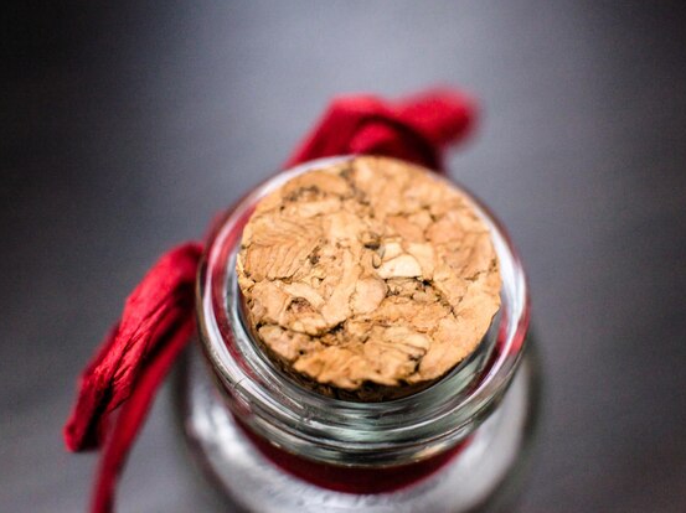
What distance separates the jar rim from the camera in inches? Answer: 4.1
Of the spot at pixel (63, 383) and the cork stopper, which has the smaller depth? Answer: cork stopper
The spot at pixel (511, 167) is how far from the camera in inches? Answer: 6.1
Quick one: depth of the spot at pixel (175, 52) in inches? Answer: 6.2
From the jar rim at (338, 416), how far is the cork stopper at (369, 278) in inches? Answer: 0.5
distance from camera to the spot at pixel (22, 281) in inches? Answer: 5.5
